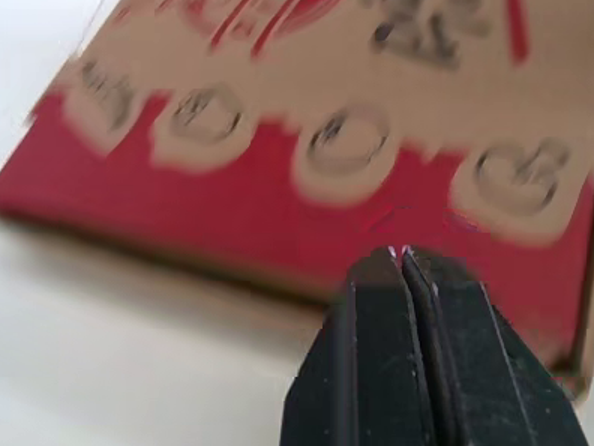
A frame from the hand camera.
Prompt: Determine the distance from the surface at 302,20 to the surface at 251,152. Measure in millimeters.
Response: 56 millimeters.

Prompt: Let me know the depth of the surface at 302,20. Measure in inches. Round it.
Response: 8 inches.

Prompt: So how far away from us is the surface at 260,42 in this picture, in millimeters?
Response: 203 millimeters.

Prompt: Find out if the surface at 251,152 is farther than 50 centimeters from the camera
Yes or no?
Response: No.

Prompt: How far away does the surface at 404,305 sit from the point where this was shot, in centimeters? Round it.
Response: 7 centimeters.

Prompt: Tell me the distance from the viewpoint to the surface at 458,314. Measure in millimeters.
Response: 68 millimeters.

